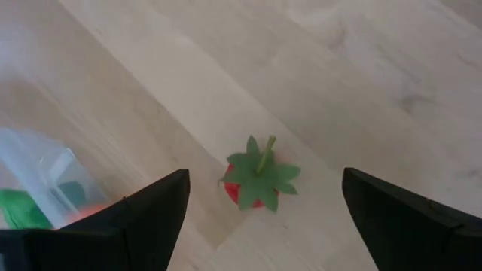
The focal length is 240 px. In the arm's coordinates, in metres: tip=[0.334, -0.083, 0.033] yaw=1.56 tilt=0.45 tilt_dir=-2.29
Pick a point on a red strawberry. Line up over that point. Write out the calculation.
Red strawberry: at (256, 184)
Where the gripper would land: (282, 162)
Error right in the image ≈ -0.012 m
Error up in the image ≈ -0.010 m
Image right, in the arm's axes = (cos(yaw), sin(yaw)) = (cos(1.56), sin(1.56)) = (0.011, 1.000)
Image up, in the arm's axes = (-sin(yaw), cos(yaw)) = (-1.000, 0.011)
Move = error right × image right + error up × image up = -0.012 × (0.011, 1.000) + (-0.010) × (-1.000, 0.011) = (0.010, -0.012) m
Goal = tip + move = (0.334, -0.083) + (0.010, -0.012) = (0.344, -0.095) m
Length of the move = √(0.010² + (-0.012)²) = 0.016 m
Already lined up (within 0.02 m)? 0.016 < 0.02, so yes
